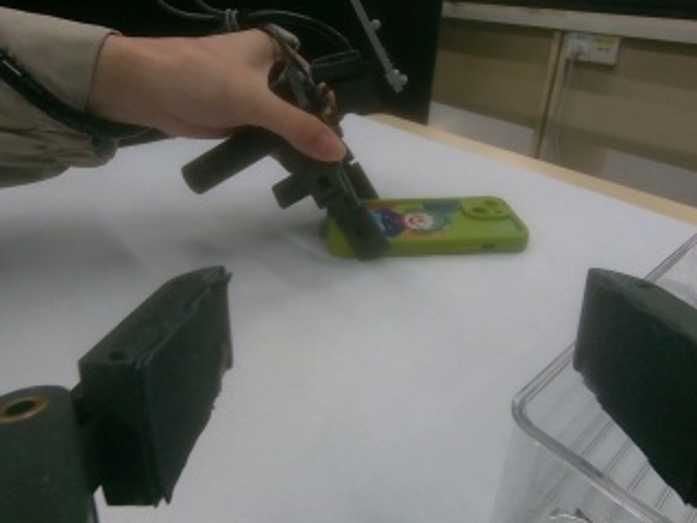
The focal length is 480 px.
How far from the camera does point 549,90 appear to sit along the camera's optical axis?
5.430ft

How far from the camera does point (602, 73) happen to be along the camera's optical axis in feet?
4.982

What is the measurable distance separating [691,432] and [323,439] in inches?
6.48

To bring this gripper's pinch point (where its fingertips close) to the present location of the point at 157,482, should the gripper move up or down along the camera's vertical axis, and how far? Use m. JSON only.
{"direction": "down", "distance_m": 0.025}

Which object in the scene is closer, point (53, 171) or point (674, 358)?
point (674, 358)

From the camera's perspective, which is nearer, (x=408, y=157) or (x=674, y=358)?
(x=674, y=358)

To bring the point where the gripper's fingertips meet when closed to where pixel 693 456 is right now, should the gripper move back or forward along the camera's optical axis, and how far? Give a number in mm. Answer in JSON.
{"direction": "back", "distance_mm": 44}

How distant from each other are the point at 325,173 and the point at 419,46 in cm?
132.2

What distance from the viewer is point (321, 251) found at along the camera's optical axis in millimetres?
354

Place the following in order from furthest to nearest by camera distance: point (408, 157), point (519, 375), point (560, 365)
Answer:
point (408, 157) > point (519, 375) > point (560, 365)

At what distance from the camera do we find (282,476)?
7.71 inches

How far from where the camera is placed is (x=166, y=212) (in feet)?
1.328

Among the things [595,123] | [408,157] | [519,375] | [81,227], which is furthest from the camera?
[595,123]

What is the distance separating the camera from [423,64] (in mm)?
1464

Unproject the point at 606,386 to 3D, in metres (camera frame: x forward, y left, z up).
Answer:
(0.089, -0.050, -0.024)

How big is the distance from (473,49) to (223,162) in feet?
5.841

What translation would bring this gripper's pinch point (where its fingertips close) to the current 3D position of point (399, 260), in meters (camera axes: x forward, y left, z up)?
(0.230, -0.025, 0.007)

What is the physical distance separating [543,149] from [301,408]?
1776mm

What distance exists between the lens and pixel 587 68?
1550mm

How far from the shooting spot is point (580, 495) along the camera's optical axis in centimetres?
12.1

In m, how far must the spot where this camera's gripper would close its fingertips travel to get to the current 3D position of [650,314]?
0.052

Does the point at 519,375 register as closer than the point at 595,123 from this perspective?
Yes

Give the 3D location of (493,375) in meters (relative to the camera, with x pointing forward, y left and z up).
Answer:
(0.245, -0.076, -0.060)

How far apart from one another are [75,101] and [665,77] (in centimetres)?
164.6

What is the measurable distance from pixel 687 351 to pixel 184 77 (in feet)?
0.913

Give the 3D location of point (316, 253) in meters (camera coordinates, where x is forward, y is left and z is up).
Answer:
(0.350, 0.023, 0.006)

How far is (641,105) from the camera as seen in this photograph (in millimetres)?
1470
